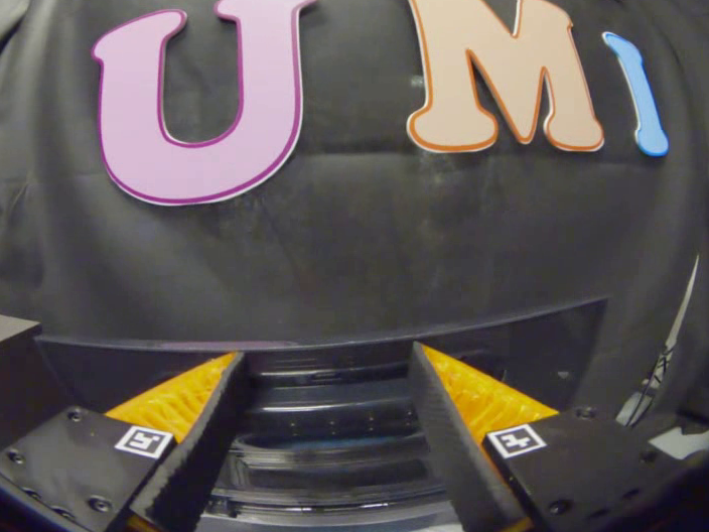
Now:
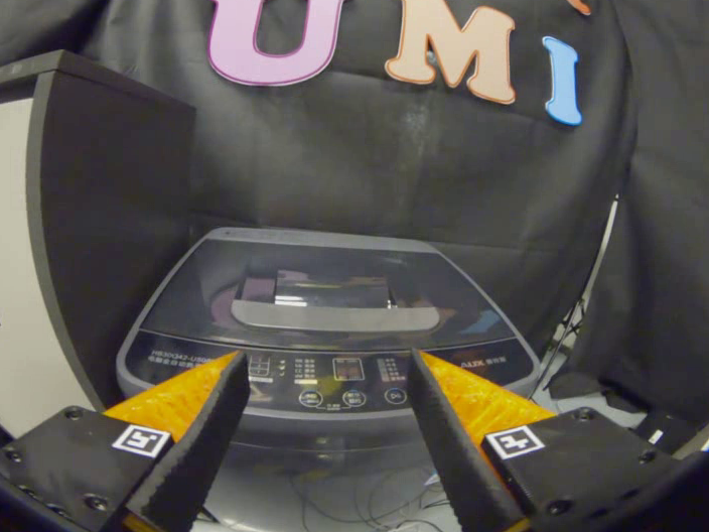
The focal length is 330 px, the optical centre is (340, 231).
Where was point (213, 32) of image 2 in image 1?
[102, 115]
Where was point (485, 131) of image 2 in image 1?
[575, 204]
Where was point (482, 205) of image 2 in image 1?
[579, 314]
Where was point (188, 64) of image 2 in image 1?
[82, 179]
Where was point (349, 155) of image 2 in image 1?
[372, 296]
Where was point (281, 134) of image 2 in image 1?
[247, 277]
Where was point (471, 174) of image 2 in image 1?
[564, 277]
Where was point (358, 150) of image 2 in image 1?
[384, 286]
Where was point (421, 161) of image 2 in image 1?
[492, 280]
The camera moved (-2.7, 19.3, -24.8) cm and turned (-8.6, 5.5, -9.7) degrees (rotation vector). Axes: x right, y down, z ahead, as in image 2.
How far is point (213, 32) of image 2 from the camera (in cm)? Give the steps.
Same point in image 1: (102, 115)
Lens distortion: too large to triangulate
Estimated depth ≈ 50.4 cm
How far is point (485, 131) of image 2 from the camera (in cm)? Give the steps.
Same point in image 1: (575, 204)
Lens distortion: too large to triangulate
Estimated depth ≈ 61.0 cm
